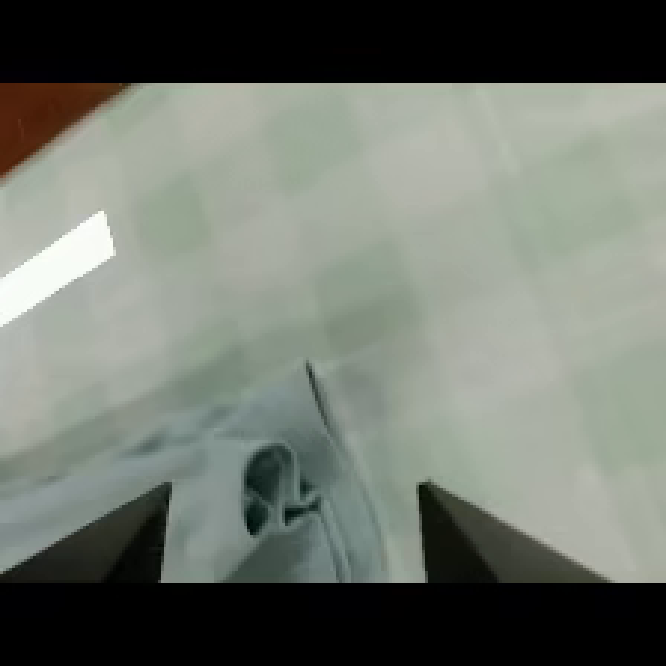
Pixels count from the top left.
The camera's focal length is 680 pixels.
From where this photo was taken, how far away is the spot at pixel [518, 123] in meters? 0.253
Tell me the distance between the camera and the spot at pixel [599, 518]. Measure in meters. 0.227
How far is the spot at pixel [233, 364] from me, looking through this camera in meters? 0.307
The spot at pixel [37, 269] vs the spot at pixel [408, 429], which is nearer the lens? spot at pixel [408, 429]
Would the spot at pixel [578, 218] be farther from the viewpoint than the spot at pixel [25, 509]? no
